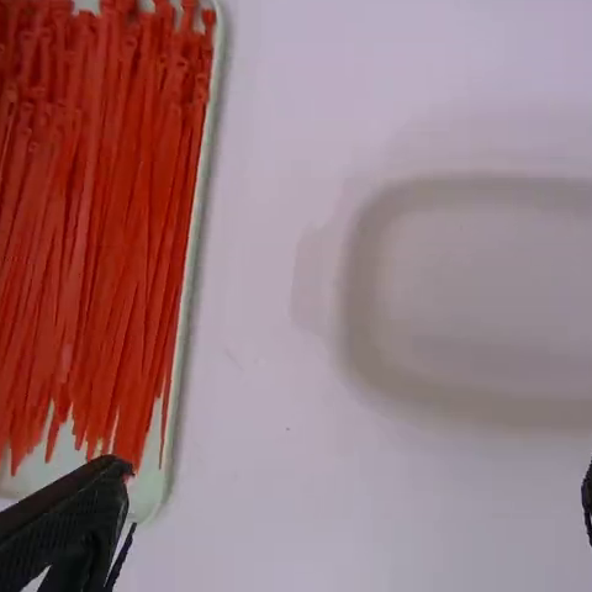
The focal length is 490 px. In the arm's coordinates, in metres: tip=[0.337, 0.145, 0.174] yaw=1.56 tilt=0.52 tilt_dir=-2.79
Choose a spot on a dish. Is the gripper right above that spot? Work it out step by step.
Dish: pixel (514, 297)
Going straight down, the gripper lands at: (427, 367)
Offset right in the picture ≈ 0.052 m
Offset up in the picture ≈ 0.043 m
Picture right, in the arm's axes = (cos(yaw), sin(yaw)) = (cos(1.56), sin(1.56)) = (0.011, 1.000)
Picture up, in the arm's axes = (-sin(yaw), cos(yaw)) = (-1.000, 0.011)
Move = offset right × picture right + offset up × picture up = 0.052 × (0.011, 1.000) + 0.043 × (-1.000, 0.011) = (-0.042, 0.052) m
New position = tip + move = (0.337, 0.145) + (-0.042, 0.052) = (0.295, 0.197) m
Distance to move = √((-0.042)² + 0.052²) = 0.067 m
Lined up (within 0.02 m)? 0.067 ≥ 0.02, so no
